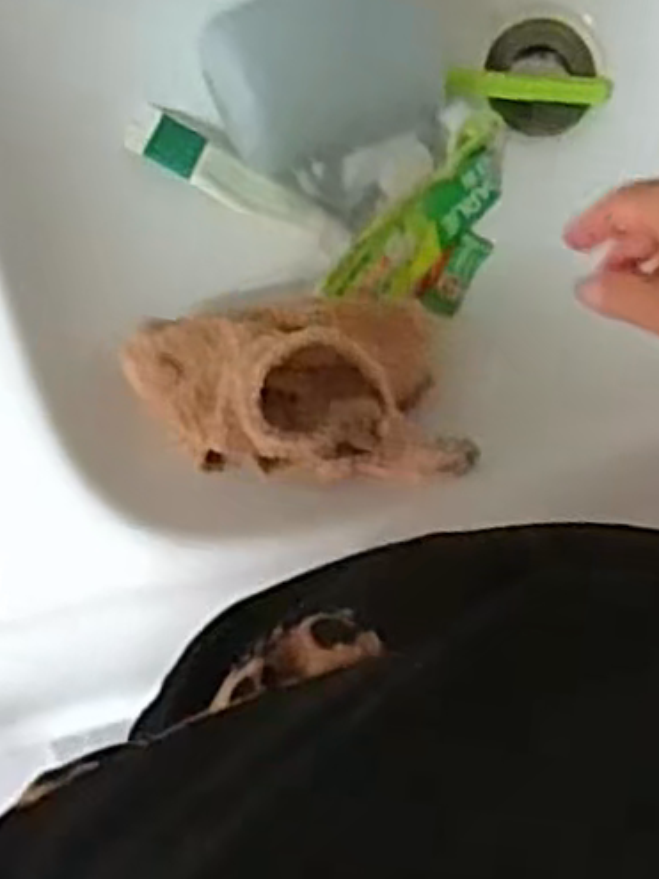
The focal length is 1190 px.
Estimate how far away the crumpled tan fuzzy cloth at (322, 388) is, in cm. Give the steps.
Endpoints: (123, 375), (434, 375)
Actual span: about 14.5 cm
Span in the image = 434 - 123 = 311 px
Distance from the camera = focal length * actual span / span in the image = 1190 * 14.5 / 311 = 55.5 cm
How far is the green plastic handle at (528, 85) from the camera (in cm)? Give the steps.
Endpoints: (446, 83), (611, 93)
Actual span: about 8.8 cm
Span in the image = sqrt((611 - 446)^2 + (93 - 83)^2) = 165 px
Distance from the camera = focal length * actual span / span in the image = 1190 * 8.8 / 165 = 63.5 cm
